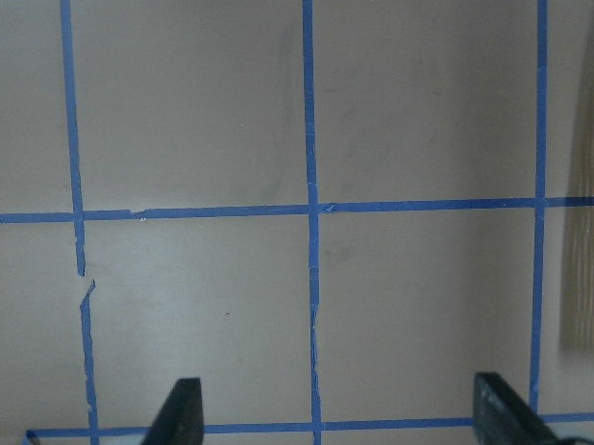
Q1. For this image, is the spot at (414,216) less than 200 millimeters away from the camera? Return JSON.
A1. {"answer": false}

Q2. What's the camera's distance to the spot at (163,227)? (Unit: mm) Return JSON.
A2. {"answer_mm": 468}

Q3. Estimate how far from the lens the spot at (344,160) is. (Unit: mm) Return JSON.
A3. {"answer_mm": 461}

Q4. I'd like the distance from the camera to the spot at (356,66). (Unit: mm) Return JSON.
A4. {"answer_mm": 451}

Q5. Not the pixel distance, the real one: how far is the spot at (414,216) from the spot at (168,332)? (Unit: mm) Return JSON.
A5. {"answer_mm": 288}

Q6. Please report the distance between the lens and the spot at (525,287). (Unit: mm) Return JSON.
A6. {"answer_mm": 473}

